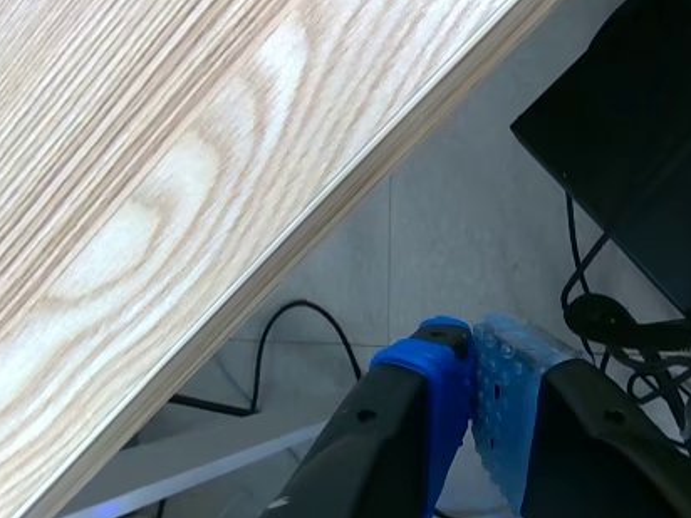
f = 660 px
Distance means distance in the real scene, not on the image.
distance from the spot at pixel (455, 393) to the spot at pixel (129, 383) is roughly 8.5cm
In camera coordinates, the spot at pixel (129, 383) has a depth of 15.8cm.
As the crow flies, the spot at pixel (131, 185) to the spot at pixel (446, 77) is 7.6cm.
